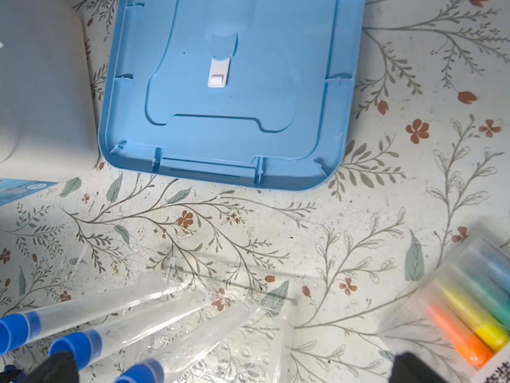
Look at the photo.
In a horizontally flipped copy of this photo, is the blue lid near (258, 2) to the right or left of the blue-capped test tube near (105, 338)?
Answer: left
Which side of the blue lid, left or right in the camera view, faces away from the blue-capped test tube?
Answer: right
